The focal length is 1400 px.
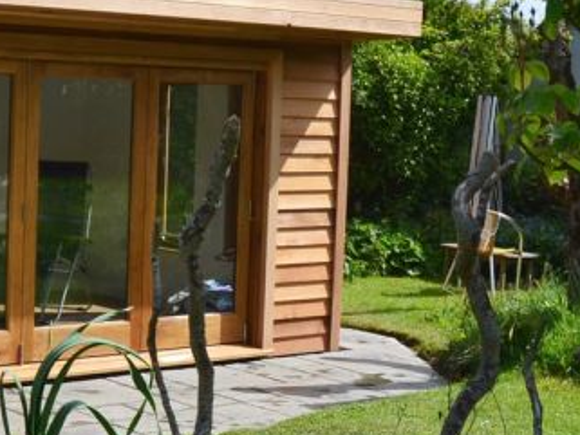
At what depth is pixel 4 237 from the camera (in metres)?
8.29

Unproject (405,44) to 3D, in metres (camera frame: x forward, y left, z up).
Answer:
(18.24, -1.48, 2.24)

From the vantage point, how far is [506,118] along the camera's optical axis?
2736mm

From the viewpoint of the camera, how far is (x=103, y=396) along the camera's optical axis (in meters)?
7.90

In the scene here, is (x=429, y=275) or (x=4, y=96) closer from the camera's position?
(x=4, y=96)

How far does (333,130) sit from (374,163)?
23.1 feet

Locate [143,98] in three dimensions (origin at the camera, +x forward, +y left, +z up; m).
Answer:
(8.86, 0.93, 0.76)

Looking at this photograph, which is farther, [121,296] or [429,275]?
[429,275]

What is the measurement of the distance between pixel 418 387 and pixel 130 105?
2.50 m

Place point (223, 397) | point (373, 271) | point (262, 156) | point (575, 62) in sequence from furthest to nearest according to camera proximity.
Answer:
point (575, 62), point (373, 271), point (262, 156), point (223, 397)

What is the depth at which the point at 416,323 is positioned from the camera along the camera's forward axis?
11221 millimetres

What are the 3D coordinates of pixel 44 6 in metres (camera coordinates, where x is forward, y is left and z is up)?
(7.41, 1.32, 1.14)

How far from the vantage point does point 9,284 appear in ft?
27.3

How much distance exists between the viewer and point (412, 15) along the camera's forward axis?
9.57m

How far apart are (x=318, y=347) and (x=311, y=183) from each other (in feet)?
3.83

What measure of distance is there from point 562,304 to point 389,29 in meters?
2.24

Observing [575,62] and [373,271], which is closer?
[373,271]

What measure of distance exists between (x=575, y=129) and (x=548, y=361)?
6.49m

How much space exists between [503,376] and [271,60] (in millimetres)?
2575

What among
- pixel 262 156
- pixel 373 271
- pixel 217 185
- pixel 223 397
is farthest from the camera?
pixel 373 271

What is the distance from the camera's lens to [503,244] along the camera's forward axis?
53.9 ft

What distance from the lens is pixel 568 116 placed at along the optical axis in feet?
11.3

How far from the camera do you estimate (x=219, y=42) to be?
30.2 feet
